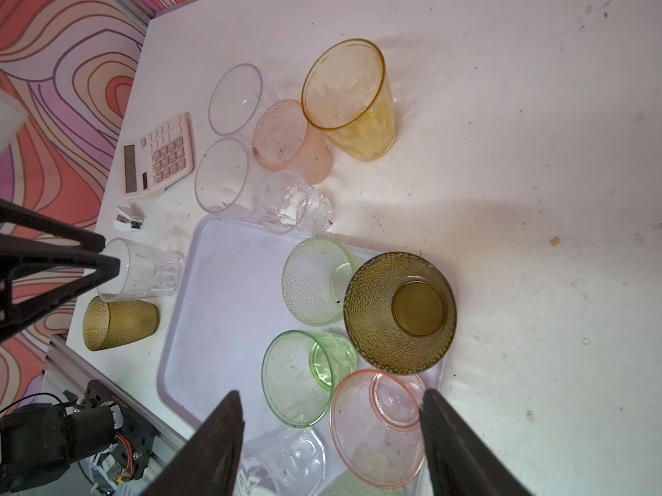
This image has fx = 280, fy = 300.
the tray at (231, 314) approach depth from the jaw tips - 244 mm.
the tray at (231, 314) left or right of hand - Left.
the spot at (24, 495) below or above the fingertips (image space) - Below.
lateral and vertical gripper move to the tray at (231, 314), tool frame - Left: 128 mm and down: 162 mm.
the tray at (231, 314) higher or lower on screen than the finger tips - Higher.
